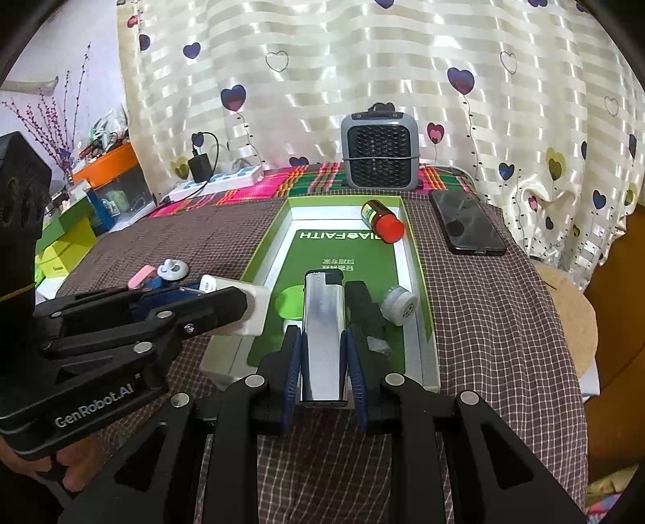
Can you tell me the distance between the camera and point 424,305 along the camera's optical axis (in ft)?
0.521

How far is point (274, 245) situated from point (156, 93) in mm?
610

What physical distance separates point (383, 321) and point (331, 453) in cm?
9.2

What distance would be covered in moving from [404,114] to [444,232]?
17.9cm

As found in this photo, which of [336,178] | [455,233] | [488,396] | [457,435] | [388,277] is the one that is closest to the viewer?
[457,435]

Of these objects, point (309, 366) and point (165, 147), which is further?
point (165, 147)

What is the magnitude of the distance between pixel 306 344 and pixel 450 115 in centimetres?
53.0

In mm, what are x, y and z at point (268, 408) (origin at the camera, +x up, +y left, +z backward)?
(-42, 16, -65)

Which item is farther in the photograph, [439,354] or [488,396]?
[439,354]

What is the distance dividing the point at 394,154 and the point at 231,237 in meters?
0.260

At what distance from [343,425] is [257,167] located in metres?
0.524

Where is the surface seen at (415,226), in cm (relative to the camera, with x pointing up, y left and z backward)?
(5.4, -11.7, -28.8)

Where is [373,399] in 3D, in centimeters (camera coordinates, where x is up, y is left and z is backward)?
(-4.0, -1.6, -6.9)

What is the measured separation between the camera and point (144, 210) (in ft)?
1.888

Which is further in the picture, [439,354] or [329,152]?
[329,152]

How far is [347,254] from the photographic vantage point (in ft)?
0.853

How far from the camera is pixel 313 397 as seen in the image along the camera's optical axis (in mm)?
92

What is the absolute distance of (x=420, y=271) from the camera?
179 millimetres

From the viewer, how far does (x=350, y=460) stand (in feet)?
0.369

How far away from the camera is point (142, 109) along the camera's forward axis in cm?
43.7

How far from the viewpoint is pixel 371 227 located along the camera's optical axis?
0.273 m

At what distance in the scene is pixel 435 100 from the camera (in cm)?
38.0

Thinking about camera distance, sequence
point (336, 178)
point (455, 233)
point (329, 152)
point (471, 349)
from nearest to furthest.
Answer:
1. point (471, 349)
2. point (455, 233)
3. point (336, 178)
4. point (329, 152)
